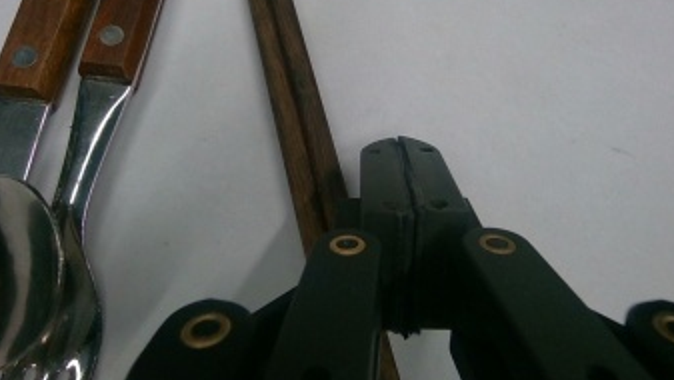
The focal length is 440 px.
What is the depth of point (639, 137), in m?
0.129
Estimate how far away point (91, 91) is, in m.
0.107
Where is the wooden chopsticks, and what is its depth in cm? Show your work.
Position in the image: (283, 57)
Endpoints: (267, 80), (310, 70)
Size in the image = √((310 − 267)² + (80 − 70)²) = 44 px
Actual size ≈ 1.2 cm
Depth = focal length × actual size ÷ size in the image = 440 × 1.2 ÷ 44 = 12.0 cm
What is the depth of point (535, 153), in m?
0.123
